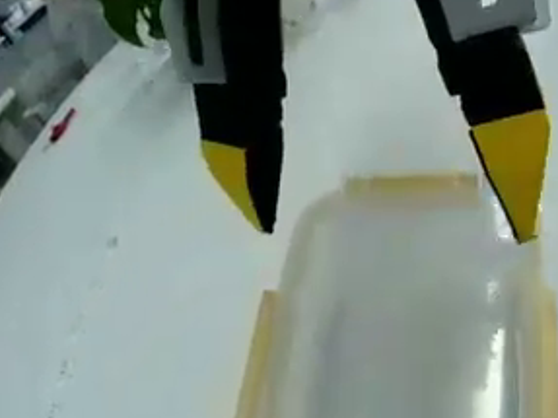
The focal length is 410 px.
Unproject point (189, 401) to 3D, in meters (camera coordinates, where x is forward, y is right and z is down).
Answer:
(0.241, -0.063, 0.118)

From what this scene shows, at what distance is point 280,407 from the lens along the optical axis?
212 millimetres

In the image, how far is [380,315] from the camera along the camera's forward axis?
221mm

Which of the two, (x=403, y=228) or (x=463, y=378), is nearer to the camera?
(x=463, y=378)

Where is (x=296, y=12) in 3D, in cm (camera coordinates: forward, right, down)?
(49.8, 0.8, -25.7)

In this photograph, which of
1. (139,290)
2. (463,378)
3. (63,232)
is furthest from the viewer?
(63,232)

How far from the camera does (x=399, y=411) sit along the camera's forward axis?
0.18 meters

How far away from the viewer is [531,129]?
9.3 cm

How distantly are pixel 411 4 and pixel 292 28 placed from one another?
0.15 m

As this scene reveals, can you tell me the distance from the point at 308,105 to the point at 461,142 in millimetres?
158

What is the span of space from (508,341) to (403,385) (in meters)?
0.06

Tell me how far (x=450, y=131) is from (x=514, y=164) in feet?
0.68

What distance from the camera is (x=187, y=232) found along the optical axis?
34.4cm

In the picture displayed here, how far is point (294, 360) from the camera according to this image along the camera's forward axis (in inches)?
8.93

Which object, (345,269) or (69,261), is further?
(69,261)

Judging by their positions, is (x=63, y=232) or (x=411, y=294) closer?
(x=411, y=294)

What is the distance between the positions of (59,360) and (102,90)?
0.62 metres

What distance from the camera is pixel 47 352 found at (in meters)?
0.35

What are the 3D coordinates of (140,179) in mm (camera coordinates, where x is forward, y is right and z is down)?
(443, -154, -37)

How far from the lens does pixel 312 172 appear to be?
0.32 metres

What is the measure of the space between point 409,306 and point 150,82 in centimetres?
58.7

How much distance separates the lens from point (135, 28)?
0.45 meters

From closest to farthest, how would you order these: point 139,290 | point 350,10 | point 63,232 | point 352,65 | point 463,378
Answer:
point 463,378 → point 139,290 → point 352,65 → point 63,232 → point 350,10
